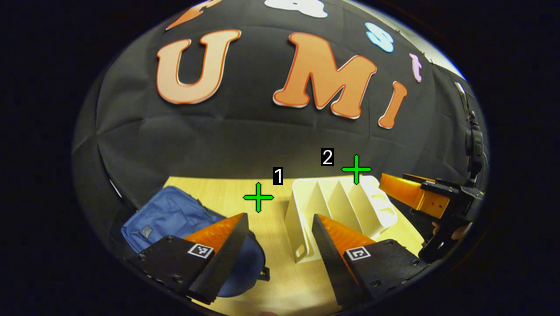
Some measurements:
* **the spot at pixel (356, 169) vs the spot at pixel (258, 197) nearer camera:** The spot at pixel (258, 197).
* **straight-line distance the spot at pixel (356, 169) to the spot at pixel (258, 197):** 59.6 centimeters.
